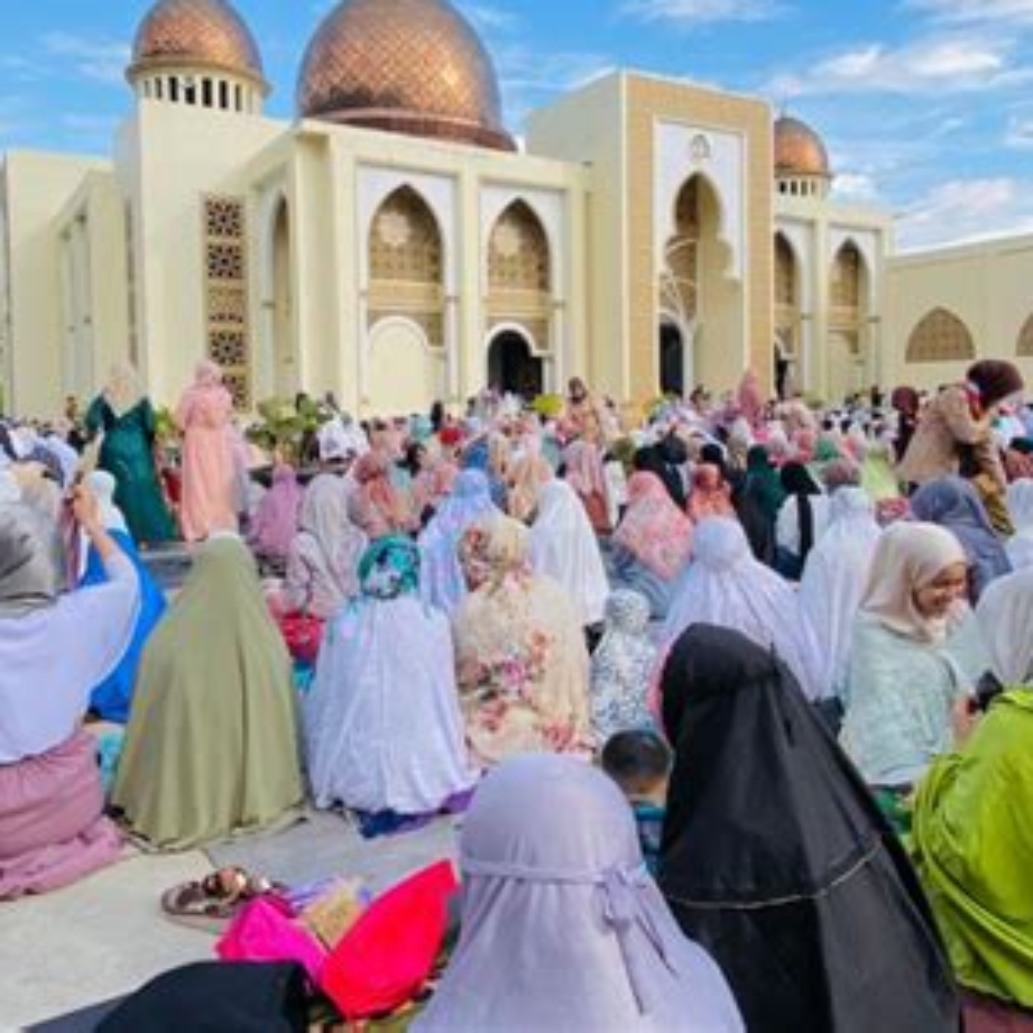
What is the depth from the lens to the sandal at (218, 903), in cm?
231.4
